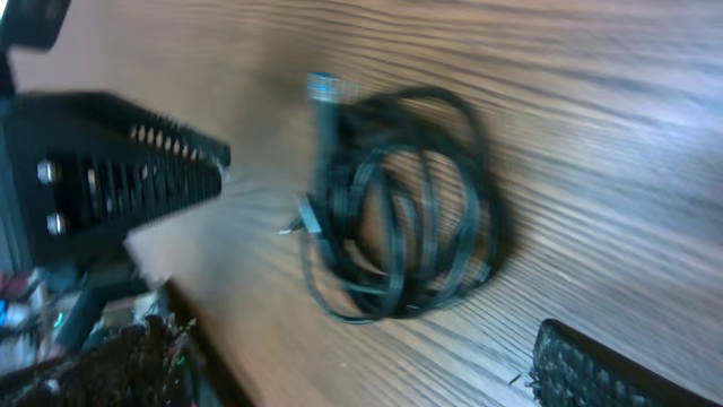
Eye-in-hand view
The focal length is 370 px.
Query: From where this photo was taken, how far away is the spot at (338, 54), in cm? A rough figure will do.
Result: 24
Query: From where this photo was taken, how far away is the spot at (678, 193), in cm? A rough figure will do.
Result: 12
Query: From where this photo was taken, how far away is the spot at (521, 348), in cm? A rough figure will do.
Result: 16
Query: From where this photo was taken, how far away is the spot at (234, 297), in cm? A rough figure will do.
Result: 35
